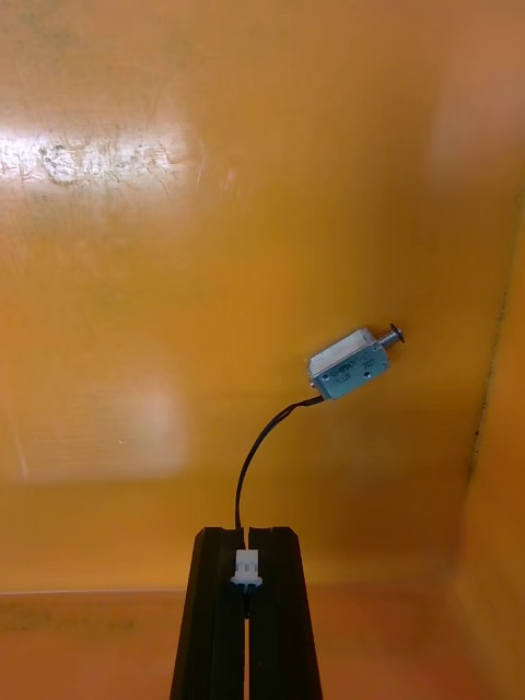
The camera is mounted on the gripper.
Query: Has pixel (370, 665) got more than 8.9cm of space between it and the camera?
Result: Yes
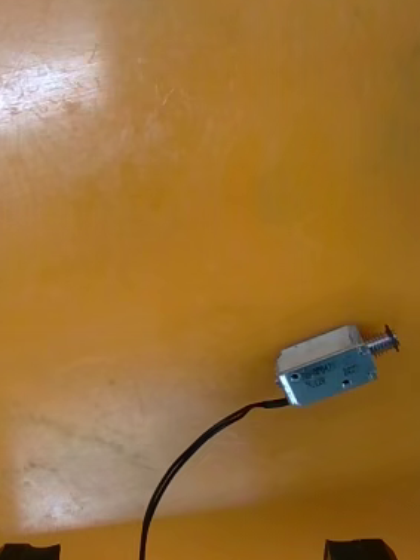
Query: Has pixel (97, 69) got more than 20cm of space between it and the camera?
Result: No
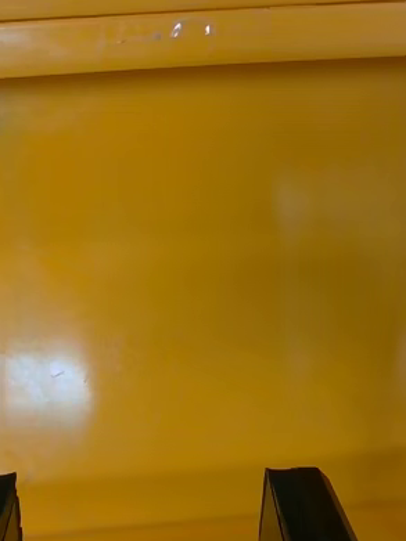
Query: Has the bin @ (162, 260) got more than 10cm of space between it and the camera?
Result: Yes
